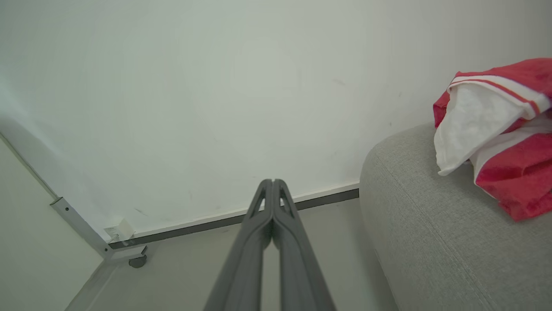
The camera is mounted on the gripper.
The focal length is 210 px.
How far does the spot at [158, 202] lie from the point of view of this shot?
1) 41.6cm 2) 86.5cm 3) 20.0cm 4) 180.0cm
2)
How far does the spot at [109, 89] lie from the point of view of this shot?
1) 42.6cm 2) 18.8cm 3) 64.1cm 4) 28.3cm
3)
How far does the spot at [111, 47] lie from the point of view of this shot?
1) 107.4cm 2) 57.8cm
2)
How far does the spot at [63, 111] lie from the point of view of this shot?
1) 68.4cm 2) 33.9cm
1)
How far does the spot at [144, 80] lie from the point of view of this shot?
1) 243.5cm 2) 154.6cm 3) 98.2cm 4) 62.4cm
4)
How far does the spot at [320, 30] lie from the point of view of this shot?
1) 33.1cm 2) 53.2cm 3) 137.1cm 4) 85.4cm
2)
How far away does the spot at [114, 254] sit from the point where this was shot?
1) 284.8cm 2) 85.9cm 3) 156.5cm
2)
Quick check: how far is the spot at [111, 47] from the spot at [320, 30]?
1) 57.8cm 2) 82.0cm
1)
